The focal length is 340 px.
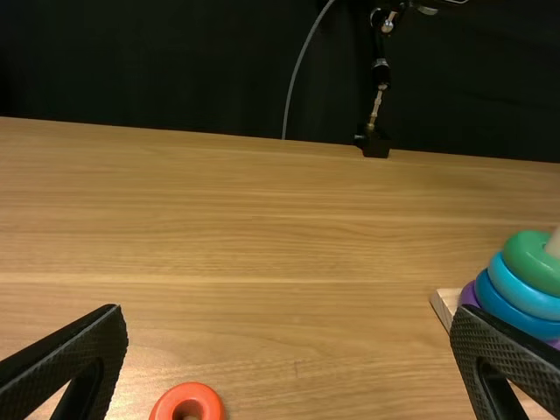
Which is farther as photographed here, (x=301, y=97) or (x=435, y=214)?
(x=301, y=97)

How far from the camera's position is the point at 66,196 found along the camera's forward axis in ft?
1.26

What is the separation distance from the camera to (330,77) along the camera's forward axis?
25.01 inches

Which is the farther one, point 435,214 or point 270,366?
point 435,214

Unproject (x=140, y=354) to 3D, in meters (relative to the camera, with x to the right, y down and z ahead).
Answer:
(-0.100, 0.103, 0.239)

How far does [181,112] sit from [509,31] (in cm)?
64.8

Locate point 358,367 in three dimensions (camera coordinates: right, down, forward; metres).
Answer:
(0.056, 0.119, 0.254)

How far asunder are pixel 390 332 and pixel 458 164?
0.47 meters

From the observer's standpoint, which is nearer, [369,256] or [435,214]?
[369,256]

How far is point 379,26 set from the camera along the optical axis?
0.50 metres

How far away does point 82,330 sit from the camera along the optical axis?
2.74 inches

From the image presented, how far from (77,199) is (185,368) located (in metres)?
0.25

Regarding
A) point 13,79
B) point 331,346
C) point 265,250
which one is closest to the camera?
point 331,346

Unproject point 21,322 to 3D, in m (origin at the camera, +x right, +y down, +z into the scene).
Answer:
(-0.190, 0.083, 0.246)

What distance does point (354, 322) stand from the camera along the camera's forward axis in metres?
0.29

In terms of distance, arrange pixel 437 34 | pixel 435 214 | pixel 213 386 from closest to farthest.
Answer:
pixel 213 386 < pixel 435 214 < pixel 437 34

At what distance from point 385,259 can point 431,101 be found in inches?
19.31

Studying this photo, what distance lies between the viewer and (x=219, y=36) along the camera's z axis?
579mm

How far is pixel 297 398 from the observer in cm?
22.8

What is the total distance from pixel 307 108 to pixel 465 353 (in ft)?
2.06

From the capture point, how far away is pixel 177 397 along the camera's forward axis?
198mm

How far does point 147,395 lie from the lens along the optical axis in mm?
216

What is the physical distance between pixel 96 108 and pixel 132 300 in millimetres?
478
